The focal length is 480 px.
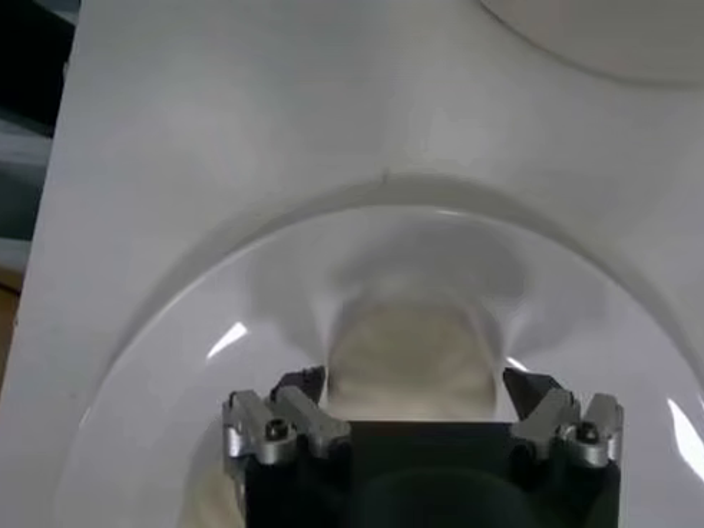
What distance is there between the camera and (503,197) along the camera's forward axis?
9.89 inches

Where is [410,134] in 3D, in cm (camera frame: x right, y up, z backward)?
(3.2, 7.1, -25.8)

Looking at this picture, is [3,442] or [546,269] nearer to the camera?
[546,269]

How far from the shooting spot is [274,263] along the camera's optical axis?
0.228 meters

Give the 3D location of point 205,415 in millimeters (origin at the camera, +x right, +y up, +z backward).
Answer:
(-70, -73, -233)

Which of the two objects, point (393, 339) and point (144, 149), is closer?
point (393, 339)

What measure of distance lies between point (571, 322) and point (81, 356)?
0.807 ft

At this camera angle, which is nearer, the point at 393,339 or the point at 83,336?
the point at 393,339

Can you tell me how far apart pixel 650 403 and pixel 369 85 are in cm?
21.9

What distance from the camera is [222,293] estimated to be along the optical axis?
0.748ft

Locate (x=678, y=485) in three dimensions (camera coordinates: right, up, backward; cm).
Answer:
(16.0, -10.8, -21.6)

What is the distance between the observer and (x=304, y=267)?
23.0 cm

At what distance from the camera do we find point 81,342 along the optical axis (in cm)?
25.2

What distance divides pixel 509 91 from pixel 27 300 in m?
0.277

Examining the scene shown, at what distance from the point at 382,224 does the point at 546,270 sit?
8.2cm

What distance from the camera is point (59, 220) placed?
26.1 cm

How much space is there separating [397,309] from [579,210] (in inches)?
4.50

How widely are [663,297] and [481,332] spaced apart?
0.104 m

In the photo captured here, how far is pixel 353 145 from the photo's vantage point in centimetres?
25.9

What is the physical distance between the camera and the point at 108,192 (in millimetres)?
262

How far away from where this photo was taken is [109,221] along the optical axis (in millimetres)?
260
